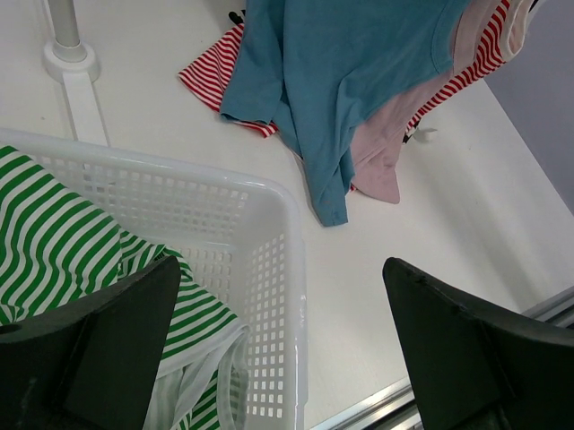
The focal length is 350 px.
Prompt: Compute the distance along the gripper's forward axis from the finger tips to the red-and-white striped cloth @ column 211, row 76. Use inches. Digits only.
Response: 16.1

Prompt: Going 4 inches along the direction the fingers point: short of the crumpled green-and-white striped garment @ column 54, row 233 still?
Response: no

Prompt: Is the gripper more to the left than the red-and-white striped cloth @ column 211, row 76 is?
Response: no

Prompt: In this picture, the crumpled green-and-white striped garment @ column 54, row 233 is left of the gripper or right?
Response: left

